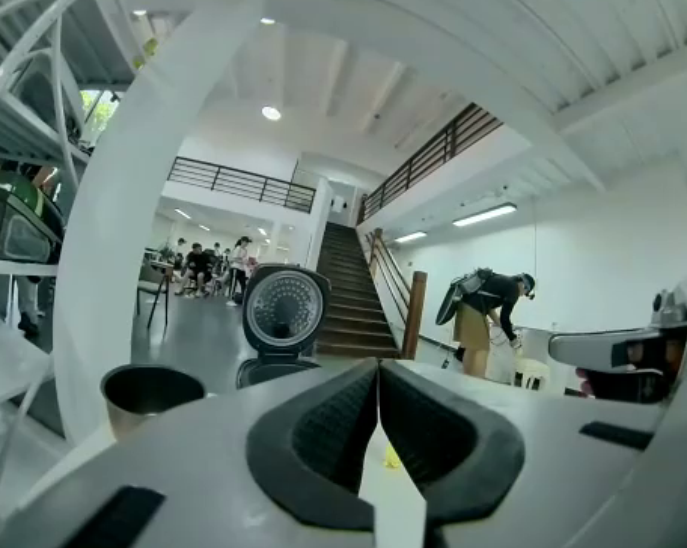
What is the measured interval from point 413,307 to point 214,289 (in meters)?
4.24

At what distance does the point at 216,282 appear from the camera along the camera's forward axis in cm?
486.8

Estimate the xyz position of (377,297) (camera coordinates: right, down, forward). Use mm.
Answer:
(604, 427, 4053)

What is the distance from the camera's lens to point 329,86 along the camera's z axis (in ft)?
14.55

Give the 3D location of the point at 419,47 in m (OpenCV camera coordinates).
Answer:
(0.411, -1.339, 0.913)

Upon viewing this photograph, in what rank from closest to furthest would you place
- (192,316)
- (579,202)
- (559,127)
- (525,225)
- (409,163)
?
1. (559,127)
2. (579,202)
3. (525,225)
4. (192,316)
5. (409,163)

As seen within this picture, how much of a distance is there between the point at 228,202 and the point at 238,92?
304.5 centimetres

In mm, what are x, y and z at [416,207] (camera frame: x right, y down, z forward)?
(1206, -1114, 3529)

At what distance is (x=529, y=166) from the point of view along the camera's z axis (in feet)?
6.14

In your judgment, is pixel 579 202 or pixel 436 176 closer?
pixel 579 202

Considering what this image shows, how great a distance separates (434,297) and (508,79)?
380.3cm

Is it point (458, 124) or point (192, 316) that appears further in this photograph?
point (192, 316)

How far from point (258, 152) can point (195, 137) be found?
1872mm

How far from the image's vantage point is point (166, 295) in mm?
2540

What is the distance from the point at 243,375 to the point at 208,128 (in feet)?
23.54

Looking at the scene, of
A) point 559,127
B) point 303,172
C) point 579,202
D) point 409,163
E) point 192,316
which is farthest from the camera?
point 303,172

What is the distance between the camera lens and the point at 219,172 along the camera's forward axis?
545.1 centimetres

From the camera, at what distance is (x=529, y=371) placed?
193.8 cm

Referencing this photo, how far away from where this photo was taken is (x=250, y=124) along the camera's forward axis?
17.784ft

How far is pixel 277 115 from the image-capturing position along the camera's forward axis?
16.981 ft

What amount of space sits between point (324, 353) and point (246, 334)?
7.783 ft

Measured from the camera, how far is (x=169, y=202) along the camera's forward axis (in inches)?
205.90

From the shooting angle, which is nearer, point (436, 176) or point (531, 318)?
point (531, 318)
